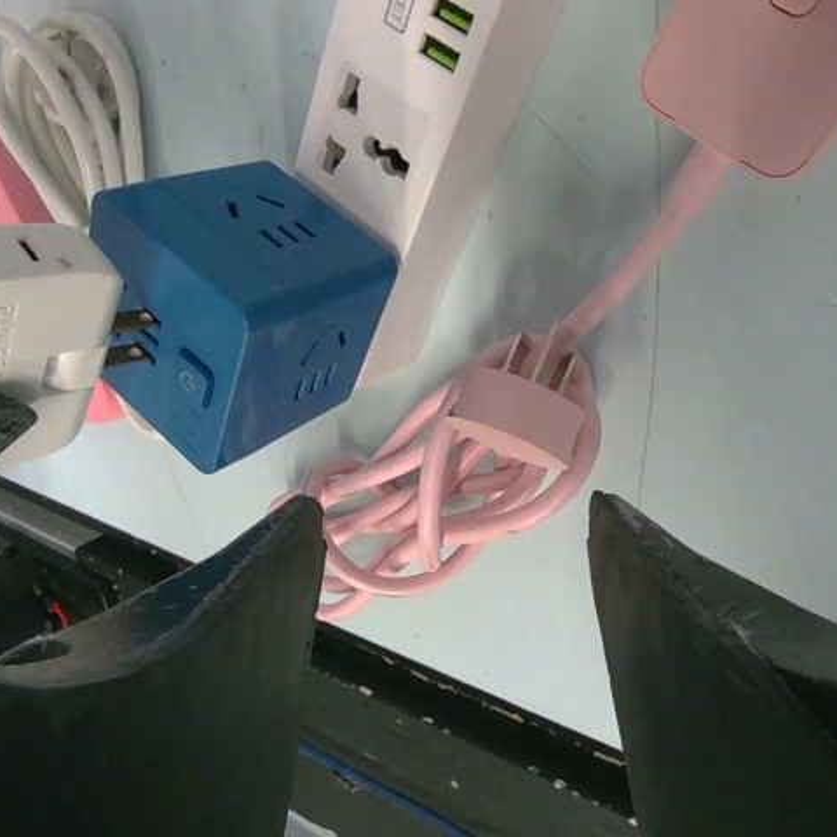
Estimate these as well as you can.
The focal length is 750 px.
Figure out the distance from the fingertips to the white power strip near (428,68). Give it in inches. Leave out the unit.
4.6
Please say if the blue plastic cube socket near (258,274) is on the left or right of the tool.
left
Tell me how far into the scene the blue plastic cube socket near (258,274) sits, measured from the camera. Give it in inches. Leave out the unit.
7.3
